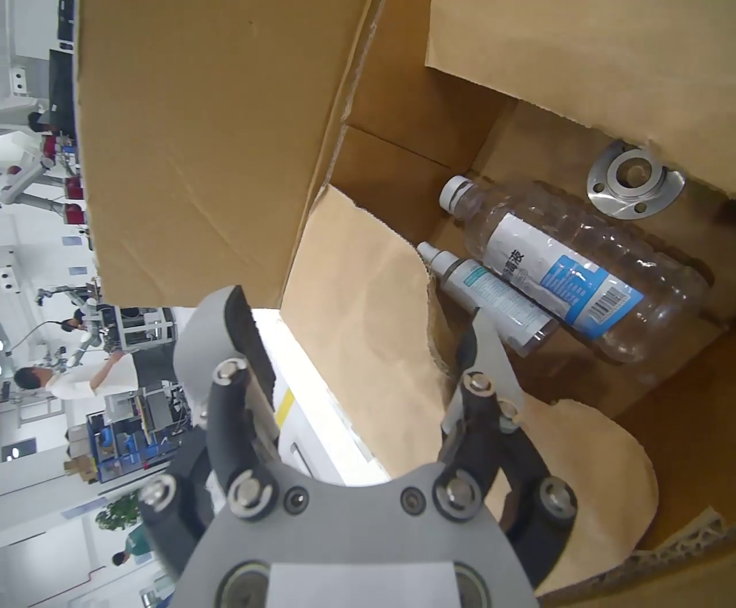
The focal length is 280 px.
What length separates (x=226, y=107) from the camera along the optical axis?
14.3 centimetres

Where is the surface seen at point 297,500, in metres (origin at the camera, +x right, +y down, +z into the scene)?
(-0.014, 0.043, 0.061)

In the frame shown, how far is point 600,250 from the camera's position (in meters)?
0.167

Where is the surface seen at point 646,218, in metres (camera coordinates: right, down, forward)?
(0.200, -0.062, 0.176)

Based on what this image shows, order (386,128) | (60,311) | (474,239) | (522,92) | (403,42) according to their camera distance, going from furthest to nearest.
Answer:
(60,311) > (474,239) > (386,128) > (403,42) > (522,92)

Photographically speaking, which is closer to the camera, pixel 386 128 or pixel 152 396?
pixel 386 128

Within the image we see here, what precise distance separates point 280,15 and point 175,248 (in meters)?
0.145

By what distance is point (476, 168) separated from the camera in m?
0.258

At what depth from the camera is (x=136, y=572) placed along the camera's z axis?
470.8cm

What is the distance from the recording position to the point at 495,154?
0.800 feet

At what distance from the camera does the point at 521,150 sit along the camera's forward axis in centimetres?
22.8

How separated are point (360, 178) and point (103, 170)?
157mm

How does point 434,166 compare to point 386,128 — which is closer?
point 386,128

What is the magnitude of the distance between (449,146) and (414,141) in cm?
4.0

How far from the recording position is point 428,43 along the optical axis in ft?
0.548

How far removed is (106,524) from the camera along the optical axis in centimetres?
452.2

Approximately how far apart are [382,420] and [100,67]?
8.90 inches
